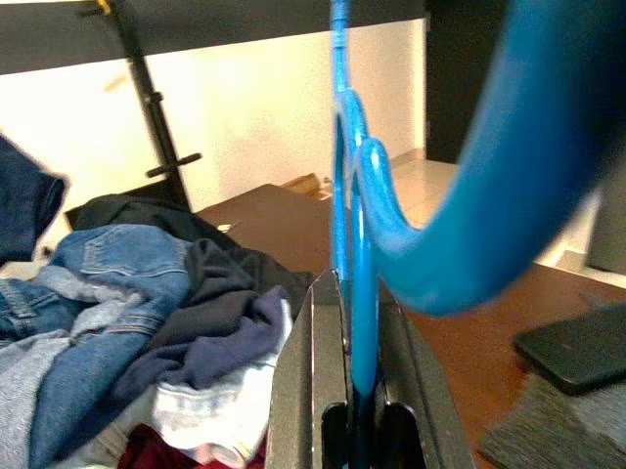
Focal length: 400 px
If I'm looking through this camera, how far away is the spot at (x=210, y=399)? roughly 25.9 cm
From where this photo was taken, how far away is the spot at (x=291, y=334)? roughly 8.0 cm
Between the spot at (x=291, y=334) and the spot at (x=147, y=419), what's the distance? roughly 21.1 cm
Need the closer of the spot at (x=519, y=338) and the spot at (x=145, y=442) to the camera. the spot at (x=145, y=442)
Depth comparison between the spot at (x=112, y=269) and the spot at (x=206, y=410): which is farther? the spot at (x=112, y=269)
